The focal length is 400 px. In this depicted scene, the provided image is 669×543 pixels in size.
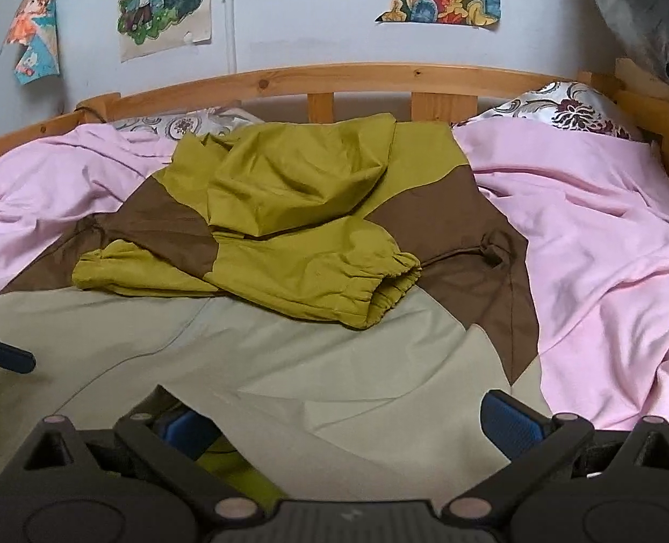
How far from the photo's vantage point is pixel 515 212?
0.387 metres

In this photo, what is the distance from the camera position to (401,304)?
1.039 feet

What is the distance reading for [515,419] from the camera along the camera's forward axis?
0.334 feet

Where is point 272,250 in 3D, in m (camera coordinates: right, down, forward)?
(-0.065, -0.022, 0.416)

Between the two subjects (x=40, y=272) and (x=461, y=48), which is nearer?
(x=40, y=272)

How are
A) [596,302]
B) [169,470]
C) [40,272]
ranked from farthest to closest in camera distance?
[40,272] > [596,302] > [169,470]

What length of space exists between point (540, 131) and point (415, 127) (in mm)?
173

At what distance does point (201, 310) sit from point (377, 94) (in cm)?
54.1

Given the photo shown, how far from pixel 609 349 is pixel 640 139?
401mm

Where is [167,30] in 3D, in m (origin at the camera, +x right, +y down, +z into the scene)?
(-0.378, -0.546, 0.723)

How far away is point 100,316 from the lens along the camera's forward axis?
1.032 ft

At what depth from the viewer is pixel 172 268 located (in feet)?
1.224

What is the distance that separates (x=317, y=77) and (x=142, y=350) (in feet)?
1.910

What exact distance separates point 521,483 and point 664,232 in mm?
353

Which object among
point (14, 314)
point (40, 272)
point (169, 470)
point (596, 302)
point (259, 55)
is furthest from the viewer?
point (259, 55)

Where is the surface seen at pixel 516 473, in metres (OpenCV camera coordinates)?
(0.033, 0.037, 0.061)

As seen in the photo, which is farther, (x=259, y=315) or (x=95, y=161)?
(x=95, y=161)

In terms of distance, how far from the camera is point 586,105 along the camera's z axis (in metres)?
0.451

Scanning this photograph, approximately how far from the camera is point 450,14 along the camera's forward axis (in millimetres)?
622

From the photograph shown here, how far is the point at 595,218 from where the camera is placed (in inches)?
12.96

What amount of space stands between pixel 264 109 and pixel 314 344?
59.4 cm

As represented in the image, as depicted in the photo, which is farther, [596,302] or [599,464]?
[596,302]

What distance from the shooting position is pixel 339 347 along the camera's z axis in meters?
0.279
